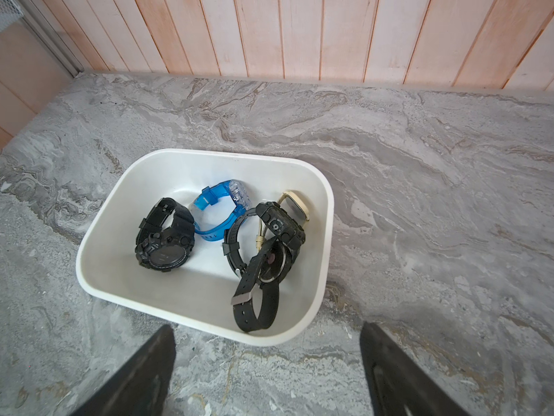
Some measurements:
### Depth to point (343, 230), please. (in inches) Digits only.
10.8

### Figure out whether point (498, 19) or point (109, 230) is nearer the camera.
point (109, 230)

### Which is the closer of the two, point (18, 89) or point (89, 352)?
point (89, 352)

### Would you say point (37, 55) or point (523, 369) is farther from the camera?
point (37, 55)

